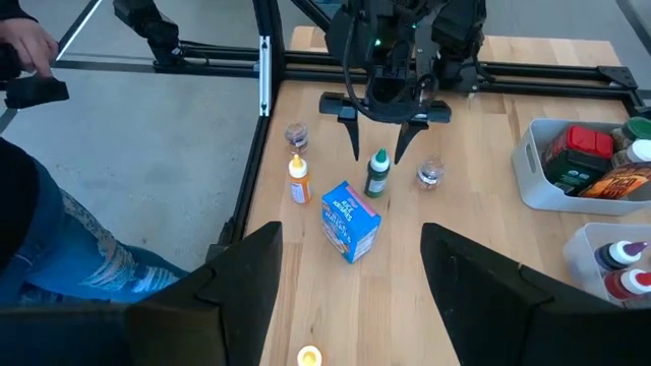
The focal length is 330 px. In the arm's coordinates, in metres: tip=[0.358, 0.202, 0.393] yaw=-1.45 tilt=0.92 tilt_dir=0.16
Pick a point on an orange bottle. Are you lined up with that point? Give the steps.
Orange bottle: pixel (296, 180)
Going straight down, the gripper lands at: (345, 350)
Error right in the picture: about -0.070 m
Error up in the picture: about 0.227 m
Picture right, in the arm's axes = (cos(yaw), sin(yaw)) = (cos(-1.45), sin(-1.45)) = (0.121, -0.993)
Picture up, in the arm's axes = (-sin(yaw), cos(yaw)) = (0.993, 0.121)
Move = error right * picture right + error up * picture up = -0.070 * (0.121, -0.993) + 0.227 * (0.993, 0.121) = (0.217, 0.097) m
Target = tip + move = (0.358, 0.202) + (0.217, 0.097) = (0.575, 0.299) m
Distance to move = sqrt(0.217^2 + 0.097^2) = 0.238 m
Lined up (within 0.02 m)? 0.238 >= 0.02, so no
